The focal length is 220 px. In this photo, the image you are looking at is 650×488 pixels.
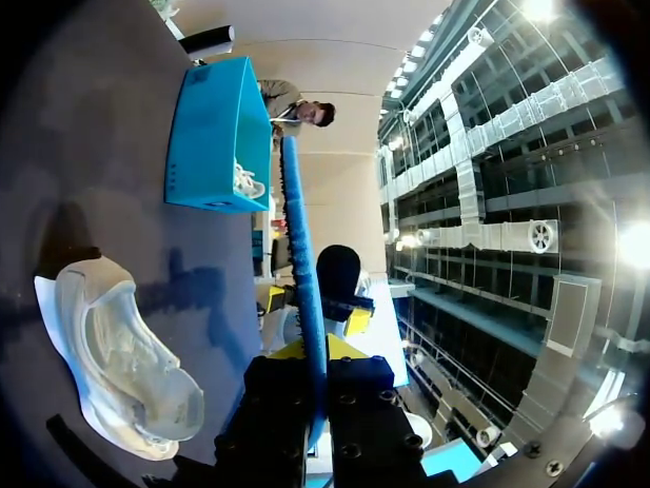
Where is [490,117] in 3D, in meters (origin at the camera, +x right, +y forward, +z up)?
(3.577, 3.234, 2.770)

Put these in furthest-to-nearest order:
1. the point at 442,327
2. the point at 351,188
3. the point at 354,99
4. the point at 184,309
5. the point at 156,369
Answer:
the point at 442,327 → the point at 351,188 → the point at 354,99 → the point at 184,309 → the point at 156,369

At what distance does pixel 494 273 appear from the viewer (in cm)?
402.6

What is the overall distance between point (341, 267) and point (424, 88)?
6.920 meters

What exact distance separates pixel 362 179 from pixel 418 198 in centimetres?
453.6

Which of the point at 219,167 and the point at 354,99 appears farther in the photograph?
the point at 354,99

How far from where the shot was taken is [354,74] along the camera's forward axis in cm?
168.2

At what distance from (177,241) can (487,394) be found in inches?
253.85

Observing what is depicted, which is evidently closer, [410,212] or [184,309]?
[184,309]

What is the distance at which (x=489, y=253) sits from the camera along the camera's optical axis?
4198 millimetres

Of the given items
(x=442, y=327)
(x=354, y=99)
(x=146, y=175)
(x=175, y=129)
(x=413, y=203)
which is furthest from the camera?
(x=413, y=203)

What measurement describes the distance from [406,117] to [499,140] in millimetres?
3452

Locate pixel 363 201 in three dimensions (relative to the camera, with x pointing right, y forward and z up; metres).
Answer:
(0.460, 2.577, 0.499)

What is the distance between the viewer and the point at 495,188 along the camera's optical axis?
373.5 cm

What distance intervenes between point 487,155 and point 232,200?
5.280 m

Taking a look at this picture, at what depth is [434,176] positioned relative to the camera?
5.216 metres

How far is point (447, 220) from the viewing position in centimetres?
530.6

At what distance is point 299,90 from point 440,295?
5872 mm

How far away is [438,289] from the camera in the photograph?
593.4cm

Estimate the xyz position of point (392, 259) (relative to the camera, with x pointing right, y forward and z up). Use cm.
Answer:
(232.4, 743.6, -53.7)

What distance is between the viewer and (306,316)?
0.077 m

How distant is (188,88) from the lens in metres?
0.300

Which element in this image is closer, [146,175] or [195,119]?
[146,175]
